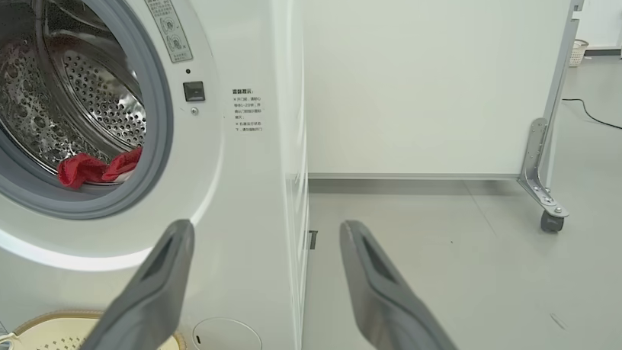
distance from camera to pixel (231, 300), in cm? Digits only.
49.7
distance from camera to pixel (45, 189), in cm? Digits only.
47.5
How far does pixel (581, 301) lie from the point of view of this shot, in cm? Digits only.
73.0
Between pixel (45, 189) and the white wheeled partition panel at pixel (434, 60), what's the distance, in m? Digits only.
0.846
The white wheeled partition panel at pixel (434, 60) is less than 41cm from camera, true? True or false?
False
